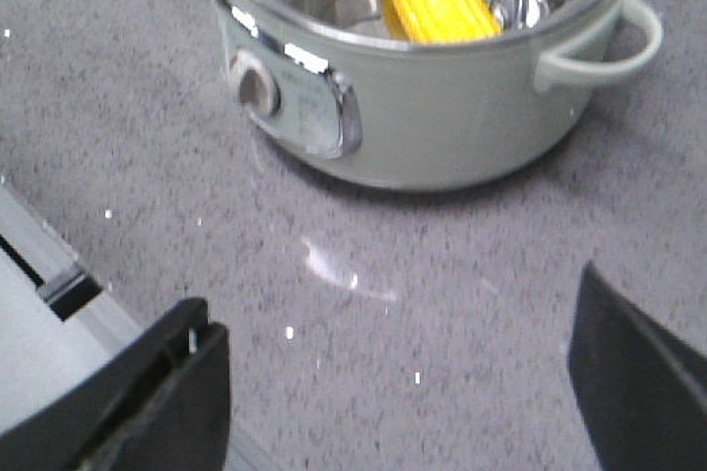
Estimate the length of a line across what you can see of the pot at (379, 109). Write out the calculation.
True span ≈ 22.8 cm
Edge pixels: (221, 20), (659, 20)
Span in pixels = 659 − 221 = 438 px
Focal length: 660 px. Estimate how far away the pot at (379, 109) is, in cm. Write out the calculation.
Depth = focal length × true span ÷ span in pixels = 660 × 22.8 ÷ 438 = 34.4 cm
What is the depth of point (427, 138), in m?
0.353
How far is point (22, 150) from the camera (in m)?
0.441
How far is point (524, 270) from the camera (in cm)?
39.0
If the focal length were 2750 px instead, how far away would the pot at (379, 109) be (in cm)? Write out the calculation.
Depth = focal length × true span ÷ span in pixels = 2750 × 22.8 ÷ 438 = 143.2 cm
